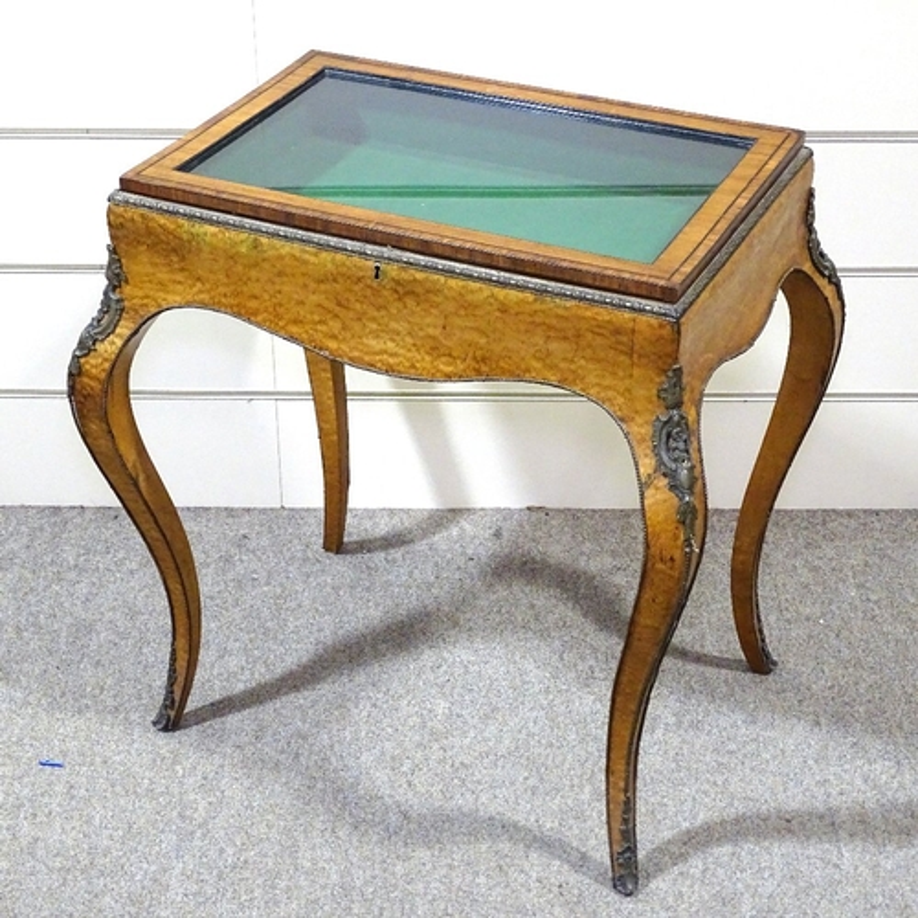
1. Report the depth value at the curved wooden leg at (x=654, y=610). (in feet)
7.3
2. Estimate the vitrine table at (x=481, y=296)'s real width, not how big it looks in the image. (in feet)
2.3
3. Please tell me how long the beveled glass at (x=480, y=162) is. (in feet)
1.7
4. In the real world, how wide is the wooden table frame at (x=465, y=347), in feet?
1.9
